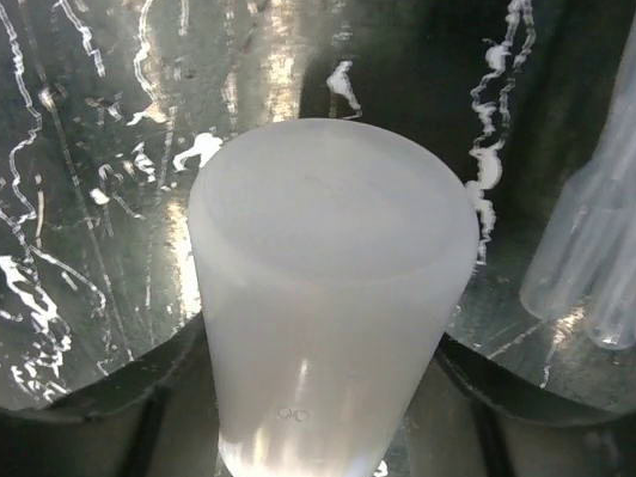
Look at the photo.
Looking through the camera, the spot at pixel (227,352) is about 0.093 m away.
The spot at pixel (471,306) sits 0.144 m from the camera.
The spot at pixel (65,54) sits 0.134 m from the camera.
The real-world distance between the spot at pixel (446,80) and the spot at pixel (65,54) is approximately 0.106 m.
